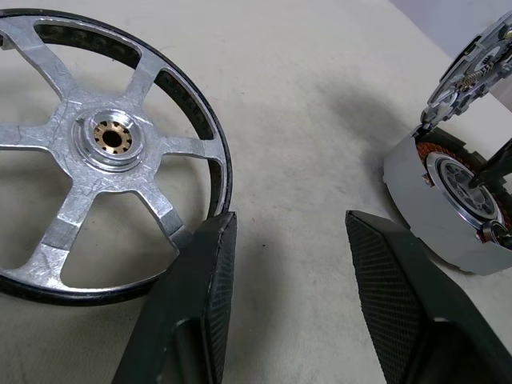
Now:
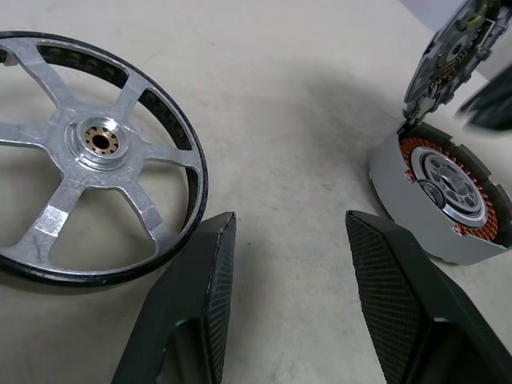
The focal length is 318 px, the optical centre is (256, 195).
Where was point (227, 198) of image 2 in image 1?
[240, 197]
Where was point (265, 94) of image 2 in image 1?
[276, 93]
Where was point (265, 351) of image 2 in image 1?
[282, 362]
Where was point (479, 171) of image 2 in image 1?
[493, 179]
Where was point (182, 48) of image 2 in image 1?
[193, 43]
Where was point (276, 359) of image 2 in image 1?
[294, 371]
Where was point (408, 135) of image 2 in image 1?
[422, 140]
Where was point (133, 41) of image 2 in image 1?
[142, 32]
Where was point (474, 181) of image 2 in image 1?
[488, 188]
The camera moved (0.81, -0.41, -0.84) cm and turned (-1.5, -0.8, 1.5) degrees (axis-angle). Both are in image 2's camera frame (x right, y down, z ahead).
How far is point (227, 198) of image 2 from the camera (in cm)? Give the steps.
In image 1: (240, 197)
Lens distortion: small
Corrected for the turn = (240, 197) rotated by (1.5, 0.8, -1.5) degrees = (244, 189)
Parallax in x = 244 - 227 = 17 px
Pixels from centre = 244 - 256 = -12 px
Depth = (focal length · move right - pixels from centre · move ahead) / parallax = (318 · 0.81 - (-12) · (-0.84)) / 17 = (257.58 - 10.08) / 17 = 247.5 / 17 = 14.6 cm
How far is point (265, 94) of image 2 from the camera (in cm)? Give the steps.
In image 1: (276, 93)
Lens distortion: small
Corrected for the turn = (276, 93) rotated by (1.5, 0.8, -1.5) degrees = (278, 83)
Parallax in x = 278 - 265 = 13 px
Pixels from centre = 278 - 256 = 22 px
Depth = (focal length · move right - pixels from centre · move ahead) / parallax = (318 · 0.81 - 22 · (-0.84)) / 13 = (257.58 - (-18.48)) / 13 = 276.06 / 13 = 21.2 cm
